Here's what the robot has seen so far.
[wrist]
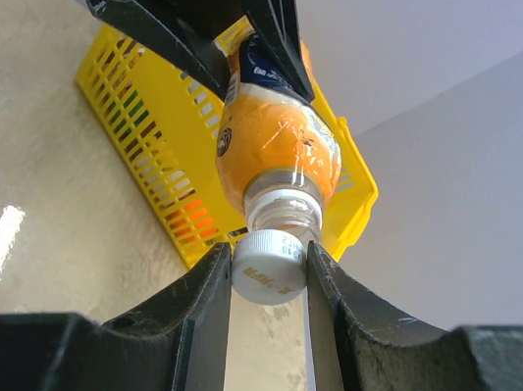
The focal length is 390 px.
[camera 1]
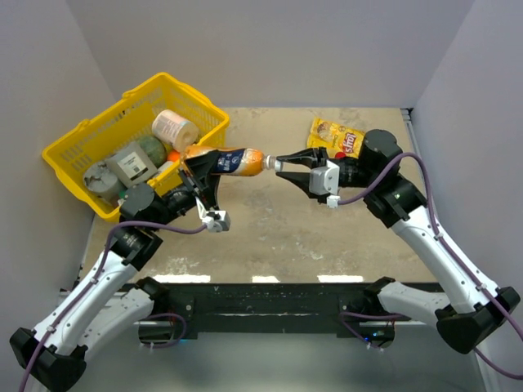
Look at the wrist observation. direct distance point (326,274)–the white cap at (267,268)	3 centimeters
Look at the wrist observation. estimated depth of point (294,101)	18 centimeters
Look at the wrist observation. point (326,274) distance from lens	11 centimeters
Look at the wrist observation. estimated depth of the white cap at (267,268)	13 centimeters
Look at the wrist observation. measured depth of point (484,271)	61 centimeters
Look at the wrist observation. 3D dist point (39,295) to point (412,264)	60 centimeters
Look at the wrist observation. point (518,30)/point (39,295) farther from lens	point (518,30)
